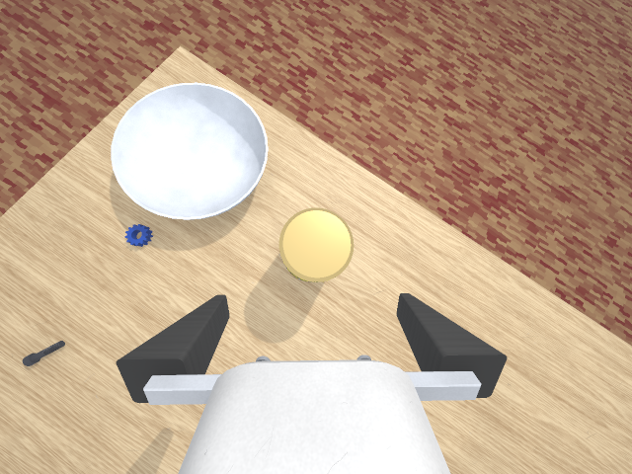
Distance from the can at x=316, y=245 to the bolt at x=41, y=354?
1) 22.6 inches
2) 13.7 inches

2

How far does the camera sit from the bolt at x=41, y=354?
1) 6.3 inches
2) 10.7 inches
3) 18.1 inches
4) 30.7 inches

2

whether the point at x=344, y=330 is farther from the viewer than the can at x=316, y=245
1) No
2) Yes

2

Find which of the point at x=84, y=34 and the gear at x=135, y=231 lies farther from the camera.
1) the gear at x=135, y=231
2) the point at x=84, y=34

2

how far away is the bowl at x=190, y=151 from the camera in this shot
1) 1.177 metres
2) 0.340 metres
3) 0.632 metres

2

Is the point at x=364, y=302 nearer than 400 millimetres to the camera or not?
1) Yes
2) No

1

